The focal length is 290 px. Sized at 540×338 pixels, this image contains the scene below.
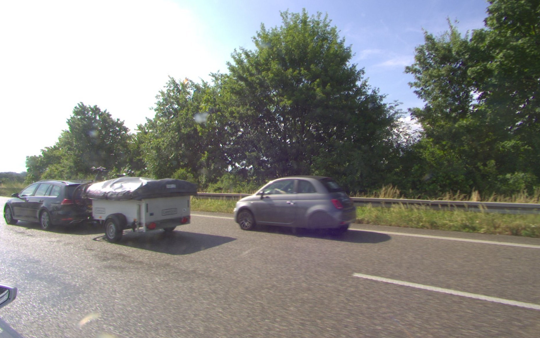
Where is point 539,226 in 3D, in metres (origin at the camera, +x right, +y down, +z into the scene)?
(6.75, 1.39, 7.12)

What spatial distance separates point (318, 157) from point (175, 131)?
1142 cm

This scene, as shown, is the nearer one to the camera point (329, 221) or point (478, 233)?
point (329, 221)

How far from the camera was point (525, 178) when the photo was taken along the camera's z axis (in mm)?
9920

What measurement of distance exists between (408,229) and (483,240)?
5.97ft

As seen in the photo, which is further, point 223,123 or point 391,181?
point 223,123

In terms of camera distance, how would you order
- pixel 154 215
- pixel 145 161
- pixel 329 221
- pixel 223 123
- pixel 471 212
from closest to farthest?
pixel 154 215, pixel 329 221, pixel 471 212, pixel 223 123, pixel 145 161

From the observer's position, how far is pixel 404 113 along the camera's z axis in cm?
1308

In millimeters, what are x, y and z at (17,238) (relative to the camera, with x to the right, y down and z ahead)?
(-6285, 1669, 7101)

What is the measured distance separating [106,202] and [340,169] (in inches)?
471

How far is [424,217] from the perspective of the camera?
874 centimetres

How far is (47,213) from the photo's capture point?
27.4ft

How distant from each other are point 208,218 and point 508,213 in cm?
923

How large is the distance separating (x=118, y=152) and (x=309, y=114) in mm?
23184

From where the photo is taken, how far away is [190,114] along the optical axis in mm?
20303

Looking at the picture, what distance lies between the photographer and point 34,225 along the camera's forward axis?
917 centimetres

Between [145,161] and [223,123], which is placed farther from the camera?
[145,161]

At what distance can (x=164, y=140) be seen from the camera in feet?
75.0

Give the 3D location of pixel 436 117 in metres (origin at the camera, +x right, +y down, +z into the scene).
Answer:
(8.11, -2.41, 14.02)

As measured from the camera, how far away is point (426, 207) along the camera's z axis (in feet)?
29.4

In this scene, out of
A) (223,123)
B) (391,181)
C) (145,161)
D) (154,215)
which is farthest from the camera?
(145,161)

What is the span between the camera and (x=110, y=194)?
21.6 feet

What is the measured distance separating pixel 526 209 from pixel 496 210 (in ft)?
2.18
